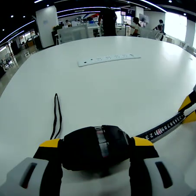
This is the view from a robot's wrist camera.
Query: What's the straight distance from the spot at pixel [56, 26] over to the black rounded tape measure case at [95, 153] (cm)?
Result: 370.1
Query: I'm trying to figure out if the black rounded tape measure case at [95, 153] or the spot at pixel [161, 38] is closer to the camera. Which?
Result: black rounded tape measure case at [95, 153]
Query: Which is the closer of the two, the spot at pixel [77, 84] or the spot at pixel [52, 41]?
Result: spot at pixel [77, 84]
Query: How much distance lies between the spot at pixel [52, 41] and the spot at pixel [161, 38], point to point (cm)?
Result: 537.8
